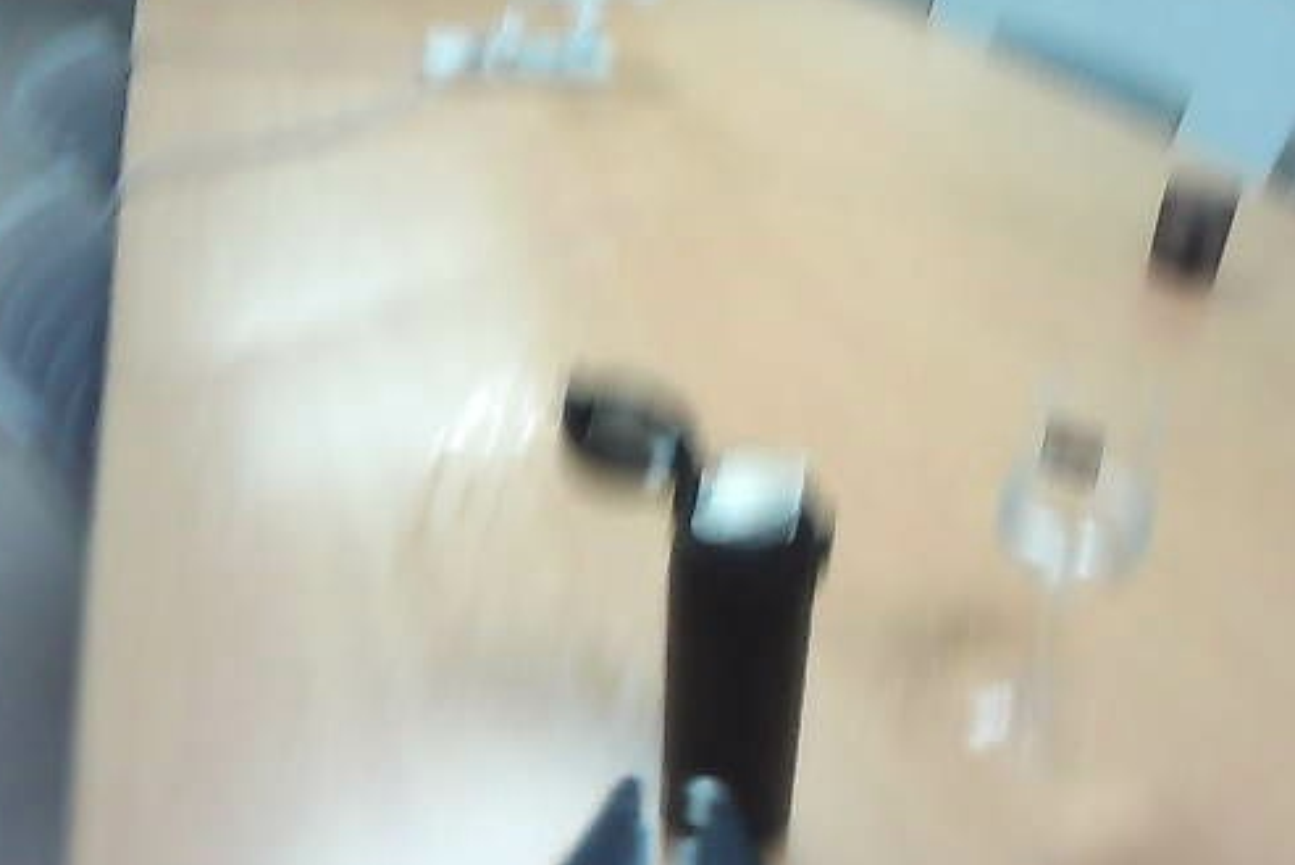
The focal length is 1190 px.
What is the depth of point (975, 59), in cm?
212.2
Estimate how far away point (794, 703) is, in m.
0.528
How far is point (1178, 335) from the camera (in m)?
1.145
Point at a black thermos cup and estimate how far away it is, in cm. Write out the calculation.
Location: (749, 532)
Edges: (668, 637), (804, 651)
Size in pixels = √((804 − 668)² + (651 − 637)²) = 137 px
True size ≈ 5.8 cm
Depth = focal length × true size ÷ size in pixels = 1190 × 5.8 ÷ 137 = 50.4 cm
